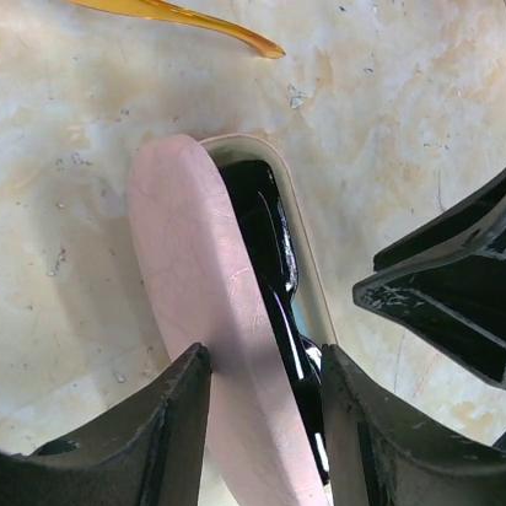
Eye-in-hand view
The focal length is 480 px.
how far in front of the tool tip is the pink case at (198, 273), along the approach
about 1.6 centimeters

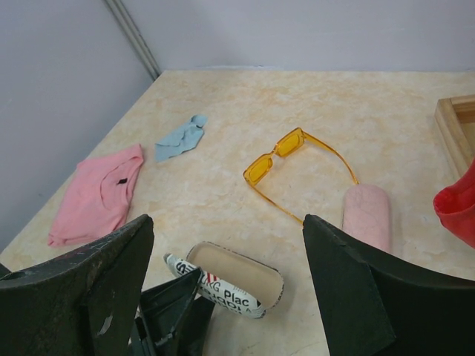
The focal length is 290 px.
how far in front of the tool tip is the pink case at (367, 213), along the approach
about 14.5 centimeters

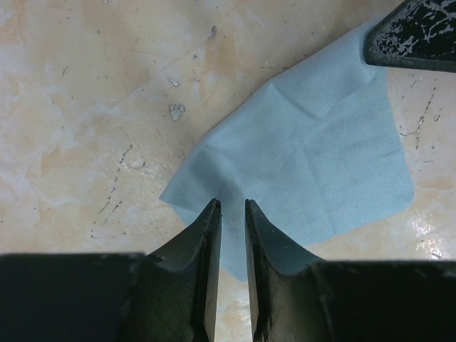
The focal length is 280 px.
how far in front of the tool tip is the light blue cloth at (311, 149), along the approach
about 2.6 centimeters

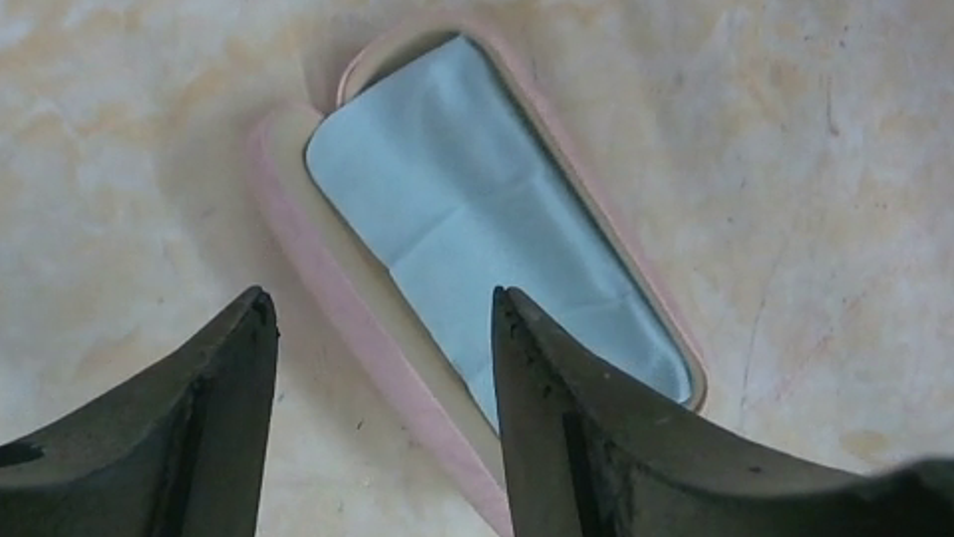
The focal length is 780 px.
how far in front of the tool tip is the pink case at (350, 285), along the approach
about 5.8 centimeters

